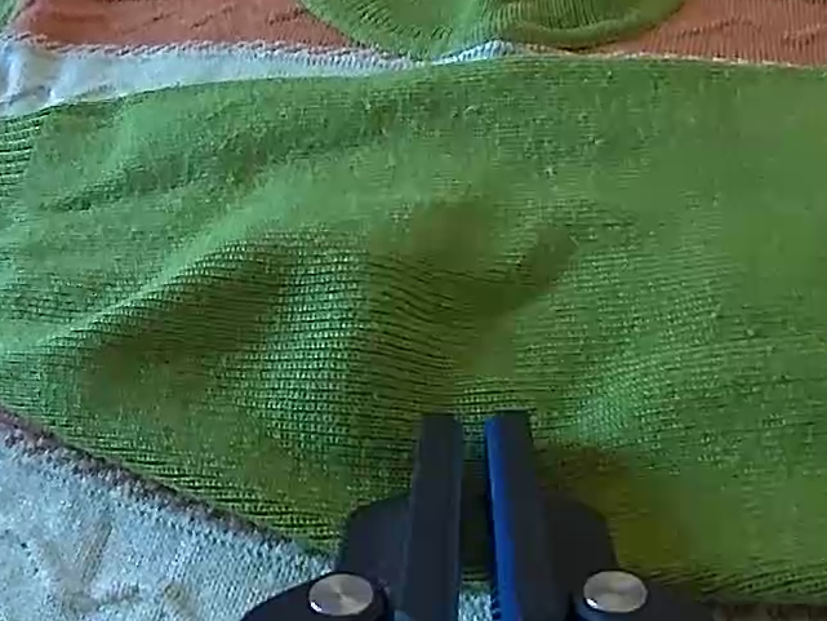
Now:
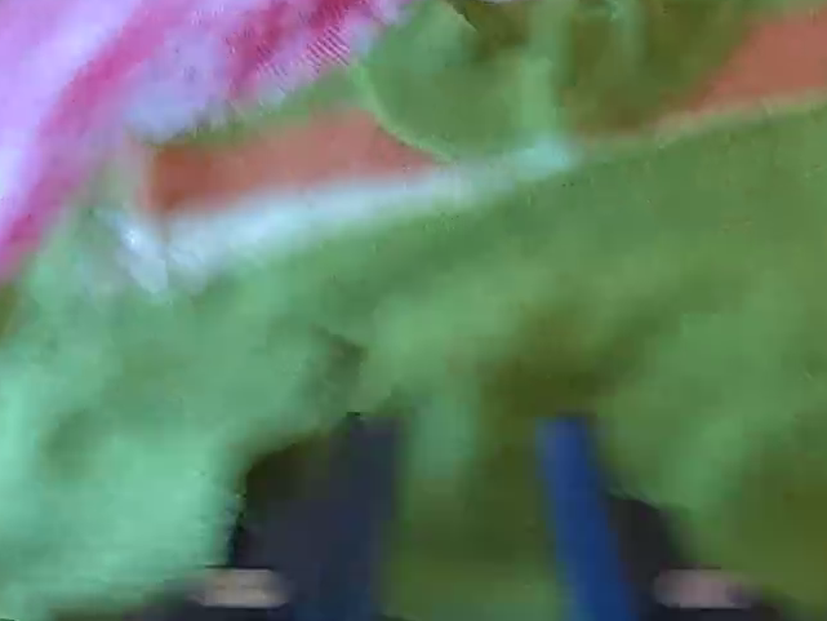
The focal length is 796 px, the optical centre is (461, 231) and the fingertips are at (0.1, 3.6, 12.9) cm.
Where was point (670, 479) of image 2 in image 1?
[575, 405]
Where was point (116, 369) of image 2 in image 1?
out of view
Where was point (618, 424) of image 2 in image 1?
[522, 337]
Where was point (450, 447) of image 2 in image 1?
[328, 323]
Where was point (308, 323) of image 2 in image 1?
[185, 169]
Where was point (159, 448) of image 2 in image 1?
out of view
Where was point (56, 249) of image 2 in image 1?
out of view
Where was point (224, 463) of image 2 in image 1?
[69, 292]
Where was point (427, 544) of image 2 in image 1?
[288, 420]
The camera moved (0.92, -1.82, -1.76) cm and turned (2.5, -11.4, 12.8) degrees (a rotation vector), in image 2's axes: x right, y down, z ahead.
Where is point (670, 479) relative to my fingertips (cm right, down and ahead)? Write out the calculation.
Match in image 1: (575, 405)
Lens distortion: too large to triangulate
Estimated depth ≈ 12.7 cm
Right of the camera ≈ 3.5 cm
Down from the camera ≈ 4.2 cm
From the fingertips = (right, down, depth) − fingertips = (3.5, 4.2, 12.7) − (0.1, 3.6, 12.9) = (3.4, 0.6, -0.2) cm
Is that point where the fingertips would close? maybe
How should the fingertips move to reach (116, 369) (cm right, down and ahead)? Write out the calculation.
Match in image 1: out of view, so can't triangulate
Estimated depth ≈ 21.6 cm
Right of the camera ≈ -10.1 cm
Down from the camera ≈ 4.1 cm
From the fingertips = (right, down, depth) − fingertips = (-10.1, 4.1, 21.6) − (0.1, 3.6, 12.9) = (-10.2, 0.5, 8.7) cm
Is that point where the fingertips would close? no
